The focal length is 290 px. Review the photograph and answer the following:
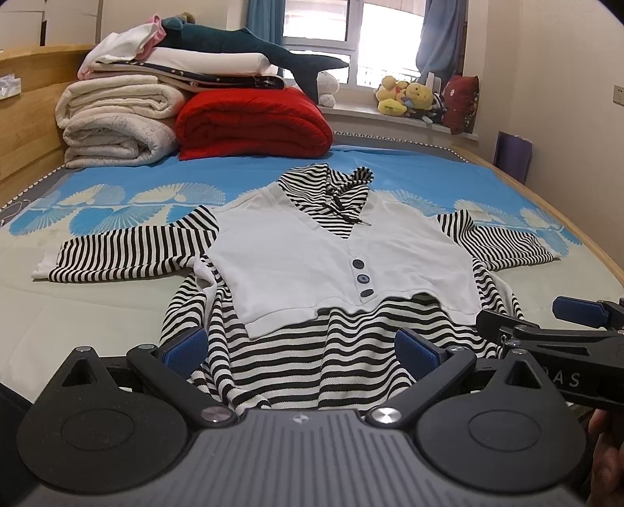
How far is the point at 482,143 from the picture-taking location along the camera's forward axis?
1355 mm

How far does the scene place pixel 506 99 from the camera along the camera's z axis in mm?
1184

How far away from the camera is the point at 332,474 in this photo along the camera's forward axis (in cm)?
4.2

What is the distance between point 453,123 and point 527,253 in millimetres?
1158

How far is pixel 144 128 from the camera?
85.3 centimetres

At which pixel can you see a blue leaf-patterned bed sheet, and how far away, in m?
[117,184], 0.752 m

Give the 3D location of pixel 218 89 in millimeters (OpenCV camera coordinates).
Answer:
(-337, -629, 919)

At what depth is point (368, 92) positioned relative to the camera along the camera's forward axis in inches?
69.86

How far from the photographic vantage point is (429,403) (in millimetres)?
63

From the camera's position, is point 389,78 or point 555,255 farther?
point 389,78

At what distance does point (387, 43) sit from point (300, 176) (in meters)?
1.906

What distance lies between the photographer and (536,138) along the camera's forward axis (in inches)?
42.04

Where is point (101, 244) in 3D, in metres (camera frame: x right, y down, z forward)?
(-0.391, -0.022, 0.449)

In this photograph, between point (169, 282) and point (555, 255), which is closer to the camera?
point (169, 282)

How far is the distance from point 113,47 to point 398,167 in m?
1.299

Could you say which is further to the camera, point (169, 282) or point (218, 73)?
point (218, 73)

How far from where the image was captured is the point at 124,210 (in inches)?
23.97

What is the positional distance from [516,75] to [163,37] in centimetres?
182.6
